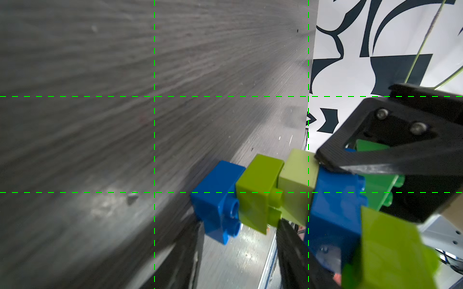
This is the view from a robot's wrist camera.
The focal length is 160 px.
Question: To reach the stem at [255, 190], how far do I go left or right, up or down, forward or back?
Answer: 0.4 inches right, 1.3 inches up and 0.1 inches back

